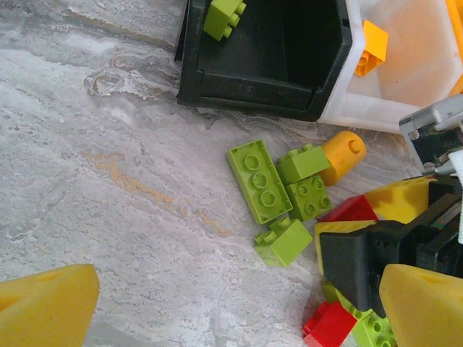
Input: The red lego at pixel (331, 323), left or right of the fingertips, and how much in millimeters? A rough figure will do. Format: JSON Count right as positive.
Output: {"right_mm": 67}
Input: Compute the distance between the fingertips and the lime-green brick at pixel (278, 246). Use millimeters. A rough figure will do. Format: JSON
Output: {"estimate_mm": 112}
Input: Report the distance the red lego at pixel (331, 323) lies ahead of the fingertips along the gripper's heading. Use millimeters. A rough figure will do. Format: JSON
Output: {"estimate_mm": 67}
Input: To aim straight at the red lego at pixel (331, 323), how far up or down in the gripper's frame should the gripper travel in millimeters? A rough figure will do. Format: JSON Positive means down.
Output: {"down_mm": 111}
